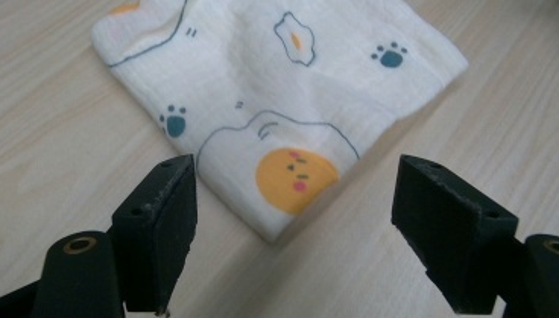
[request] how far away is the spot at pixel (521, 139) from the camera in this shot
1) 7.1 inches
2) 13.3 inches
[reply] 1) 7.1 inches
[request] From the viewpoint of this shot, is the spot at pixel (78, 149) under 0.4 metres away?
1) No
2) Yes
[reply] 2) Yes
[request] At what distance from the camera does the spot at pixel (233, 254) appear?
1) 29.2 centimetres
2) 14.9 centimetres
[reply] 2) 14.9 centimetres
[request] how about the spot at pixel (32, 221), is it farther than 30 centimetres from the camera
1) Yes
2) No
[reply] 2) No
